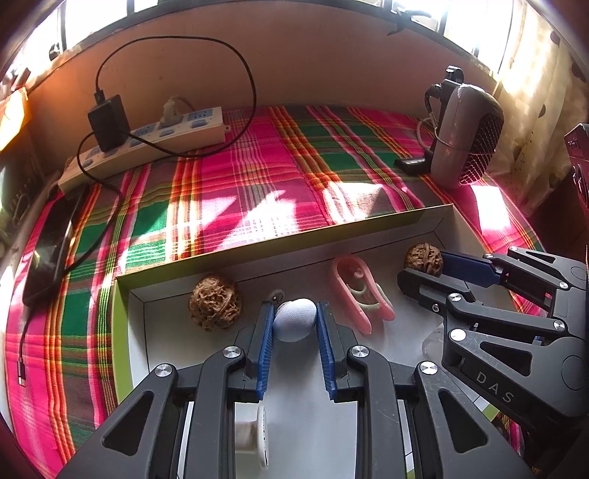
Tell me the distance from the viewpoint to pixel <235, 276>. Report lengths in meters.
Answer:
About 0.131 meters from the camera.
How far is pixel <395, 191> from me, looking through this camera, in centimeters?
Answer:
Close to 20.3 centimeters.
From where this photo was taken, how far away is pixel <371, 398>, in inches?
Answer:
The depth is 2.1 inches.
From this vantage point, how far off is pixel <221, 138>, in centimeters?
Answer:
The depth is 23.5 centimeters.
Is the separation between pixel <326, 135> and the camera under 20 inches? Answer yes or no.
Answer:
Yes
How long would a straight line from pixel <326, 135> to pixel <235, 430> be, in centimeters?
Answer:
The distance is about 31.0 centimeters.
